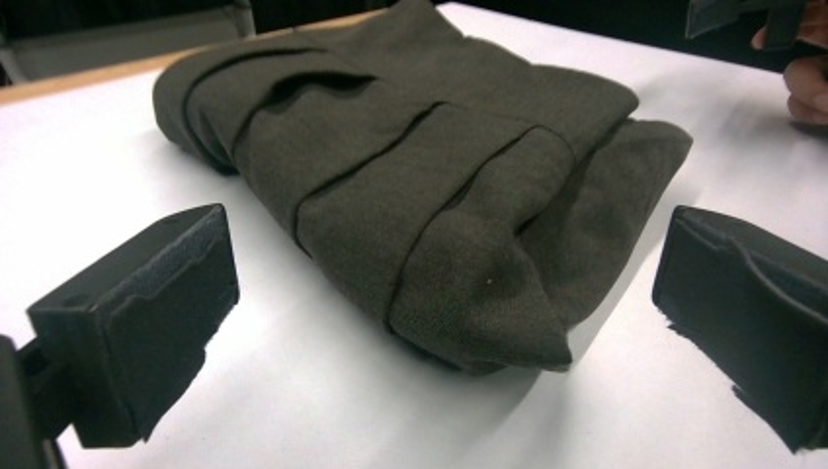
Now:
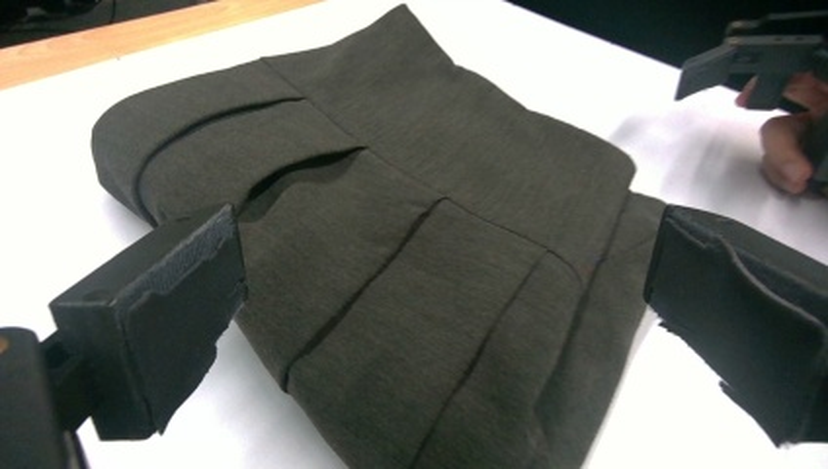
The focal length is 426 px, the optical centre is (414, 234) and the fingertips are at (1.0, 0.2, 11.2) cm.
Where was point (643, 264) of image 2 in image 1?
[642, 155]
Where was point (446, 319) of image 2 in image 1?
[438, 167]
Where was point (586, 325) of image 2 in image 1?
[583, 198]
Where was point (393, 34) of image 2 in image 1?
[407, 12]
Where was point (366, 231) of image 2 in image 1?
[373, 127]
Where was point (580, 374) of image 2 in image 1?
[579, 242]
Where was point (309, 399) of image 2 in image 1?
[313, 230]
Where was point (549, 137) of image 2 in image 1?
[551, 79]
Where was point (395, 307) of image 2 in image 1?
[393, 166]
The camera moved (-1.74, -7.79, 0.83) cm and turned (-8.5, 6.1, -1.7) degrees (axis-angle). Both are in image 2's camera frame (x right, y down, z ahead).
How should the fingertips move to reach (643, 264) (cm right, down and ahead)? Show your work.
Same point in image 1: (642, 155)
Lens distortion: small
Without the rotation = (642, 155) rotated by (8.5, -6.1, 1.7) degrees = (597, 99)
Disparity in y = 99 - 264 = -165 px
Pixels from centre = 99 - 234 = -135 px
Depth = (focal length × move down - pixels from centre × move ahead) / disparity = (426 × (-7.79) - (-135) × 0.83) / (-165) = (-3318.54 - (-112.05)) / (-165) = -3206.49 / (-165) = 19.4 cm
Right of the camera = (x - centre x) × depth / focal length = (643 - 414) × 19.4 / 426 = 10.4 cm
Down from the camera = (y - centre y) × depth / focal length = (264 - 234) × 19.4 / 426 = 1.4 cm
From the fingertips = (right, down, depth) - fingertips = (10.4, 1.4, 19.4) - (1.0, 0.2, 11.2) = (9.4, 1.2, 8.2) cm
Between the fingers? no
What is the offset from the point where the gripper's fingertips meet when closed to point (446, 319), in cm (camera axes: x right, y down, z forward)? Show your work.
Same point in image 1: (438, 167)
Lens distortion: small
Without the rotation = (438, 167) rotated by (8.5, -6.1, 1.7) degrees = (396, 100)
Disparity in y = 100 - 319 = -219 px
Pixels from centre = 100 - 234 = -134 px
Depth = (focal length × move down - pixels from centre × move ahead) / disparity = (426 × (-7.79) - (-134) × 0.83) / (-219) = (-3318.54 - (-111.22)) / (-219) = -3207.32 / (-219) = 14.6 cm
Right of the camera = (x - centre x) × depth / focal length = (446 - 414) × 14.6 / 426 = 1.1 cm
Down from the camera = (y - centre y) × depth / focal length = (319 - 234) × 14.6 / 426 = 2.9 cm
From the fingertips = (right, down, depth) - fingertips = (1.1, 2.9, 14.6) - (1.0, 0.2, 11.2) = (0.1, 2.7, 3.4) cm
Between the fingers? no
